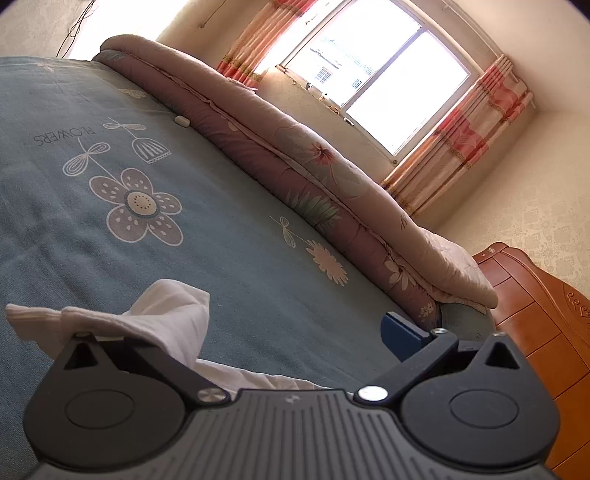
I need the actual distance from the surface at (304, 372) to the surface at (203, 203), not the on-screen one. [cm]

34.9 centimeters.

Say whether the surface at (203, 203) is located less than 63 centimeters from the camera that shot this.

Yes.

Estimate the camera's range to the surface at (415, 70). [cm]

194.6 centimeters.

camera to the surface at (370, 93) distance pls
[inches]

83.2 inches.

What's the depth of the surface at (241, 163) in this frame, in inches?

30.7 inches.

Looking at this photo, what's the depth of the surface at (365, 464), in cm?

3.9 centimeters.

